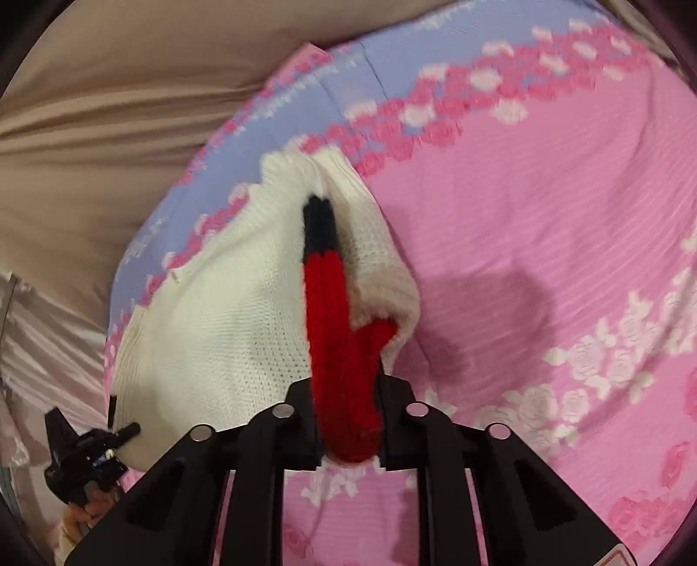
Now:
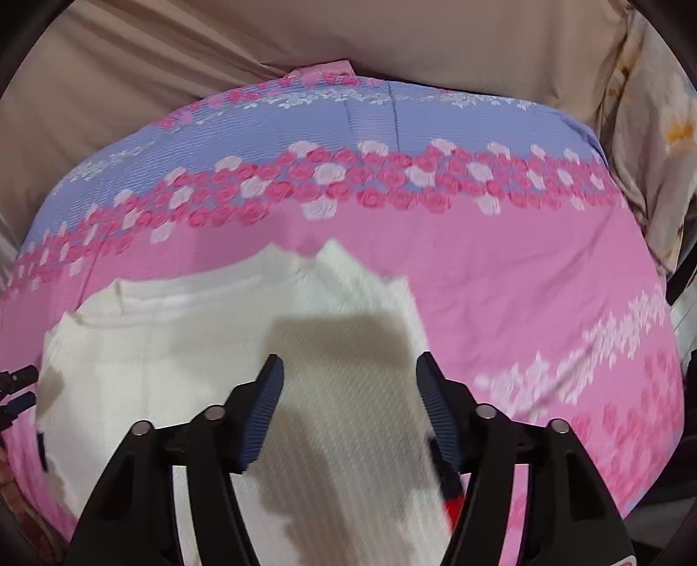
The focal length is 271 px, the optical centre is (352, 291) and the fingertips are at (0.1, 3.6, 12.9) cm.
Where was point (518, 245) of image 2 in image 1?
[562, 146]
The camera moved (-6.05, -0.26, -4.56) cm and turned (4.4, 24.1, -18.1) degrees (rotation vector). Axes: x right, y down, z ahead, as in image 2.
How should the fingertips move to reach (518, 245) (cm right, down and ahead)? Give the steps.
In image 1: (562, 146)
Lens distortion: too large to triangulate
Estimated depth ≈ 23.3 cm
Right of the camera ≈ 16.8 cm
Down from the camera ≈ -4.6 cm
From the fingertips = (right, down, depth) - fingertips = (16.8, -4.6, 23.3) - (0.1, 3.6, 12.9) = (16.7, -8.2, 10.4) cm
Between the fingers? no
